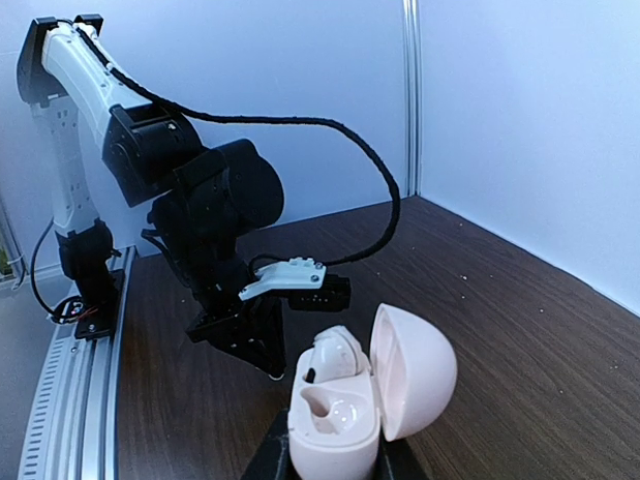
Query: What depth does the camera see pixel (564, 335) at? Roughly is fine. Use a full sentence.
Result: In camera coordinates, pixel (564, 335) has a depth of 38 cm.
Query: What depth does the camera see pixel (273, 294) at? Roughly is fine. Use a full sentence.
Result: In camera coordinates, pixel (273, 294) has a depth of 30 cm.
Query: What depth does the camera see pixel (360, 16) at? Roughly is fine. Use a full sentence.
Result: In camera coordinates, pixel (360, 16) has a depth of 70 cm.
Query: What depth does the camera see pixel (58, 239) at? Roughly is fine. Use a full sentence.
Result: In camera coordinates, pixel (58, 239) has a depth of 43 cm.
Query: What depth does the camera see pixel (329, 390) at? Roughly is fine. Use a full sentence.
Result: In camera coordinates, pixel (329, 390) has a depth of 8 cm.
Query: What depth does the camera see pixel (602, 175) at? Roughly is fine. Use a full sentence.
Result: In camera coordinates, pixel (602, 175) has a depth of 43 cm.
